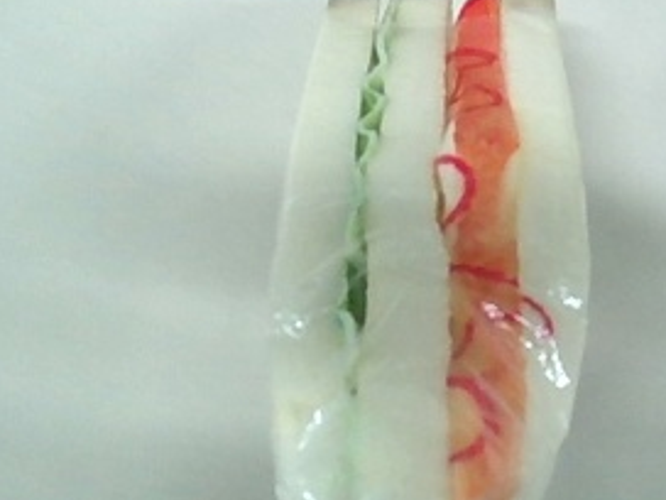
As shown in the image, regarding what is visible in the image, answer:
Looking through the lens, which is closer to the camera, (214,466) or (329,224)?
(329,224)

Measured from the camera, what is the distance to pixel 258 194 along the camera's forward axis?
0.251 meters

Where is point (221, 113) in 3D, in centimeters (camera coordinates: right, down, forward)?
(-2.7, -3.5, 24.7)

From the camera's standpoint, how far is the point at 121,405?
0.881 feet

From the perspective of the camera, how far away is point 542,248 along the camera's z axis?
135mm

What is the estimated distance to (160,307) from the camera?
0.261 meters

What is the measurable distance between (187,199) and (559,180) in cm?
13.3

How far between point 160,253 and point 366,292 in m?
0.133

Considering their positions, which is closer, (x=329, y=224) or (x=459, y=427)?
(x=459, y=427)

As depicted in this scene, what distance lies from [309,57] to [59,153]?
0.222 ft

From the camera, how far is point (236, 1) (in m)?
0.240

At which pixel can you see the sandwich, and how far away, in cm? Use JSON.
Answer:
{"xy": [434, 351], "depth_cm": 12.8}

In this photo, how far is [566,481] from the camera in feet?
0.865

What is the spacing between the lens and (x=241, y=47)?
0.796ft

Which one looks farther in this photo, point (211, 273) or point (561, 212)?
point (211, 273)

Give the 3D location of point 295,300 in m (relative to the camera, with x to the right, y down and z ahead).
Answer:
(-0.005, 0.007, 0.137)

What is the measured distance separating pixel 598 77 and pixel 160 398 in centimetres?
14.4

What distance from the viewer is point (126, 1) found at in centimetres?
24.2
